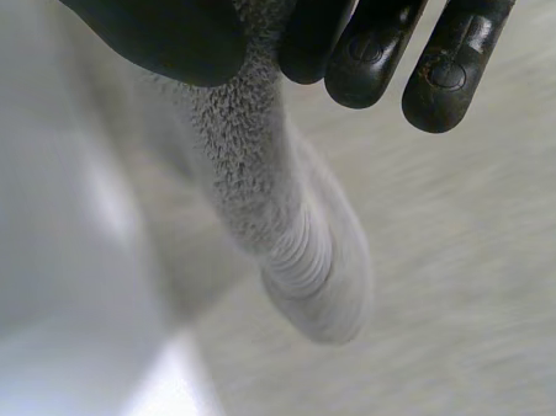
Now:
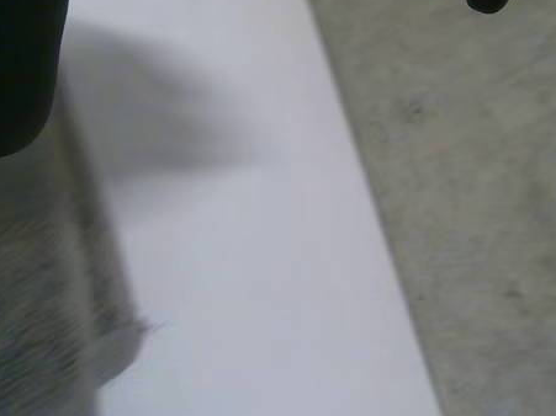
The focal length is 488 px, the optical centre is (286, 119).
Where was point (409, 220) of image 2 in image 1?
[191, 288]
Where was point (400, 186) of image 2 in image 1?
[180, 260]
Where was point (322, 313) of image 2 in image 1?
[94, 391]
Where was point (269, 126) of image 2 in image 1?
[37, 245]
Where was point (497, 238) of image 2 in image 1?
[256, 292]
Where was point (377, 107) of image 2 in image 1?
[157, 196]
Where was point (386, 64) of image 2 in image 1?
[160, 160]
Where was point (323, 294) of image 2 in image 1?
[96, 375]
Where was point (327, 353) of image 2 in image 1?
out of view
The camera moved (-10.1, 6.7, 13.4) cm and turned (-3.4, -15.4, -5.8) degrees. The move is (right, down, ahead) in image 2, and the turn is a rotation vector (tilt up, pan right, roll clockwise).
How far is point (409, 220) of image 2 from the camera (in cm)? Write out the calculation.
Same point in image 1: (191, 288)
Lens distortion: small
Corrected for the turn = (191, 288) rotated by (3.4, 15.4, 5.8) degrees = (309, 250)
Shift in x = 309 − 409 = -100 px
Pixels from centre = 309 − 286 = 23 px
Depth = (focal length × move right − pixels from centre × move ahead) ÷ shift = (488 × (-10.1) − 23 × 13.4) ÷ (-100) = (-4928.8 − 308.2) ÷ (-100) = -5237 ÷ (-100) = 52.4 cm
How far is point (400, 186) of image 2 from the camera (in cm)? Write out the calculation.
Same point in image 1: (180, 260)
Lens distortion: small
Corrected for the turn = (180, 260) rotated by (3.4, 15.4, 5.8) degrees = (302, 222)
Shift in x = 302 − 400 = -98 px
Pixels from centre = 302 − 286 = 16 px
Depth = (focal length × move right − pixels from centre × move ahead) ÷ shift = (488 × (-10.1) − 16 × 13.4) ÷ (-98) = (-4928.8 − 214.4) ÷ (-98) = -5143.2 ÷ (-98) = 52.5 cm
